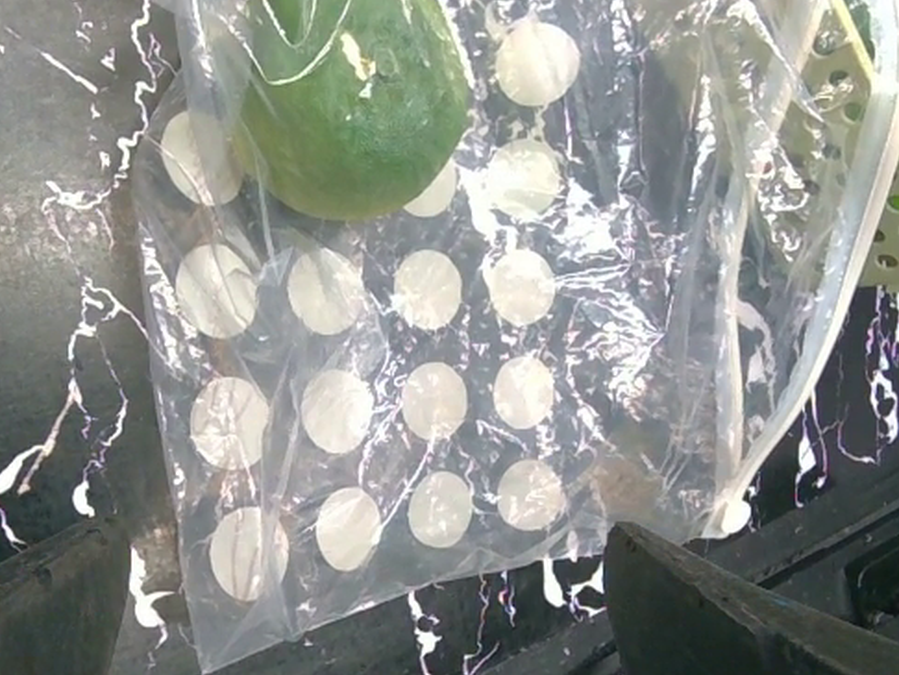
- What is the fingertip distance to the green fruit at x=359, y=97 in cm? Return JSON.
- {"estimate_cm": 13.3}
